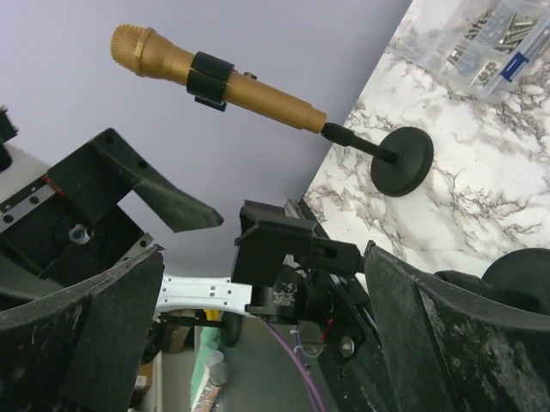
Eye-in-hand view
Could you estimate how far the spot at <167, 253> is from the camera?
797 millimetres
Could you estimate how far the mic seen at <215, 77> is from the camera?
340 millimetres
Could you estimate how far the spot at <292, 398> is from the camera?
603 millimetres
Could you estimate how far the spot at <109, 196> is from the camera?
265 millimetres
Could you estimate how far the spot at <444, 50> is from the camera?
500 millimetres
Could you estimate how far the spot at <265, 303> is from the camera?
500 millimetres
